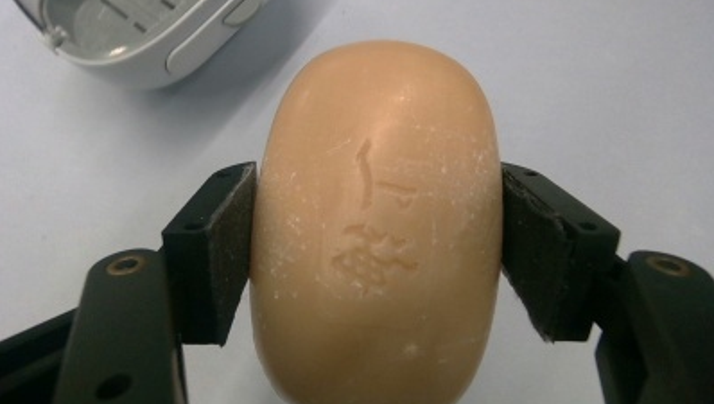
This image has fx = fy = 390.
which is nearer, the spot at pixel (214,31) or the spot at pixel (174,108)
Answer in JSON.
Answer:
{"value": "spot at pixel (214,31)"}
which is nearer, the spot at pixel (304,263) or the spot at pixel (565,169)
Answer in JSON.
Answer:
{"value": "spot at pixel (304,263)"}
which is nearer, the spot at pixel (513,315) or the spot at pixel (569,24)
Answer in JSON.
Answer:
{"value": "spot at pixel (513,315)"}
